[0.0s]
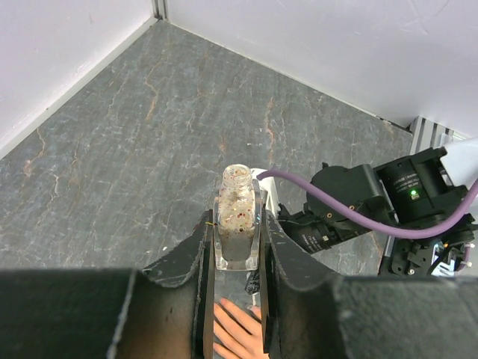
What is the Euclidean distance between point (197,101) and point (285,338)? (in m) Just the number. 0.624
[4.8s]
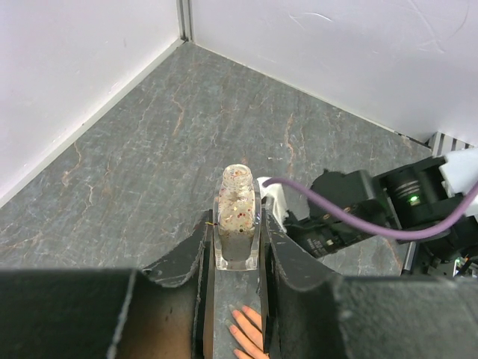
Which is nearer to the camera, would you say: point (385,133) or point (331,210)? point (331,210)
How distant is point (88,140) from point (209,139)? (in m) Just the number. 0.260
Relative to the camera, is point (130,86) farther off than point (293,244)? Yes.
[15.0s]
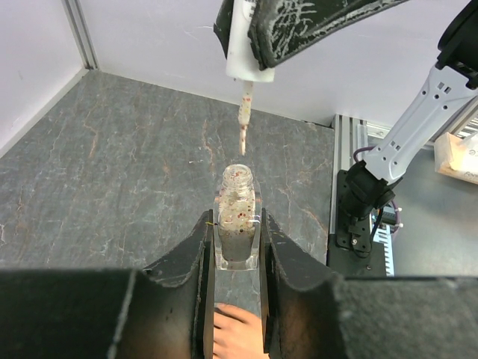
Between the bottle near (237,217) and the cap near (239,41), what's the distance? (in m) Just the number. 0.065
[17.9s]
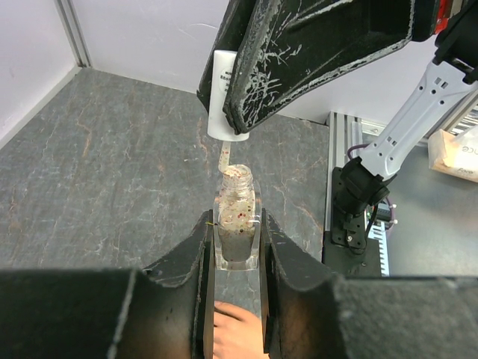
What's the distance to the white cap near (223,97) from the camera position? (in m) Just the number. 0.102
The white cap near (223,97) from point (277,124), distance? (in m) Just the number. 0.690
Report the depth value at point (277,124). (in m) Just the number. 0.775
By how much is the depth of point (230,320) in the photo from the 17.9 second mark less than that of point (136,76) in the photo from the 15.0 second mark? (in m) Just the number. 0.414
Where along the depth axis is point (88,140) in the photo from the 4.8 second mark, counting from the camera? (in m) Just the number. 0.628
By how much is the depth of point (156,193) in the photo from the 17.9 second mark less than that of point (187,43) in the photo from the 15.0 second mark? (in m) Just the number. 0.153
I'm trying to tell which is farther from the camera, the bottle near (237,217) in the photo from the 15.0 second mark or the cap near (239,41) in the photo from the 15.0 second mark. bottle
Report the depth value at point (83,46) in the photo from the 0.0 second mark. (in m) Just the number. 0.627
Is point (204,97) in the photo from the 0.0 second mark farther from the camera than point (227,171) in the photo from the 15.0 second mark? Yes.
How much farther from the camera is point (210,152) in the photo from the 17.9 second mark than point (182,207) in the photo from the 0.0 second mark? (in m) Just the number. 0.154
